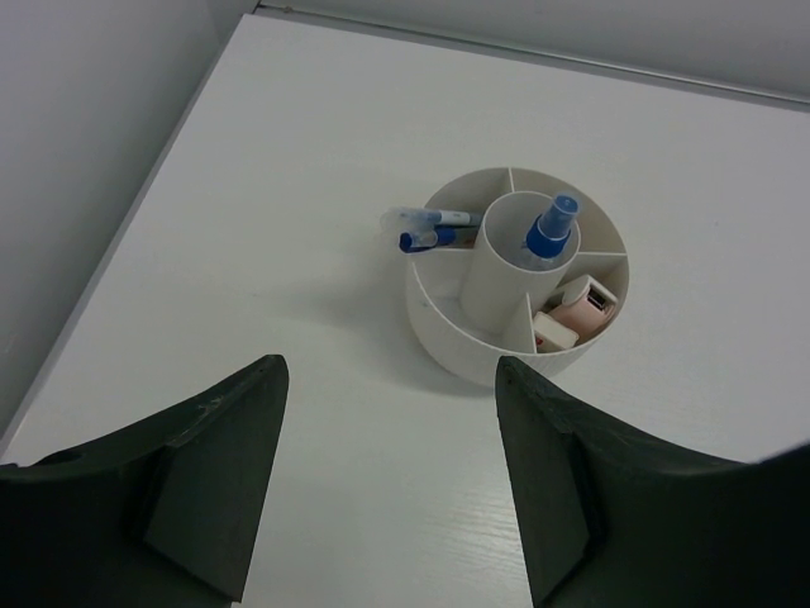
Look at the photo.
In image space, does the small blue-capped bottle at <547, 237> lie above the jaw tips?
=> Yes.
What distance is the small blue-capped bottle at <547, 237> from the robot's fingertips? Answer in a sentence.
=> Right now, the small blue-capped bottle at <547, 237> is 0.172 m from the gripper tips.
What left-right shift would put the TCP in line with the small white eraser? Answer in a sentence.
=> Lining my fingers up with the small white eraser takes a sideways move of 0.097 m to the right.
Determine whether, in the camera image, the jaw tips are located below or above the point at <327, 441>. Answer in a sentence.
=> The jaw tips appear above the point at <327, 441> in the camera image.
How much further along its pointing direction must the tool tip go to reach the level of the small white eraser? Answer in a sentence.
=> The forward distance from the fingertips along the gripper's pointing direction to the small white eraser is 0.104 m.
